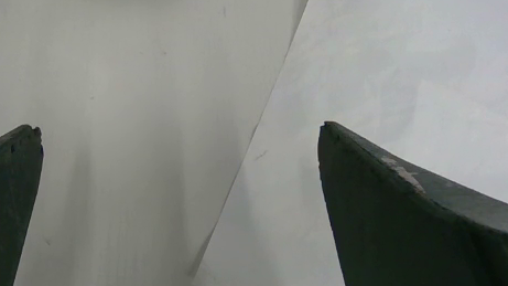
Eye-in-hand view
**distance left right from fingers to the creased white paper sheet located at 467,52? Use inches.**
5.4 inches right

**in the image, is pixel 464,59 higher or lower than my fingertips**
higher

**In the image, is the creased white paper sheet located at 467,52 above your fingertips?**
yes

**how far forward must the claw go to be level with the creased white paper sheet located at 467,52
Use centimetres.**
roughly 7.1 centimetres

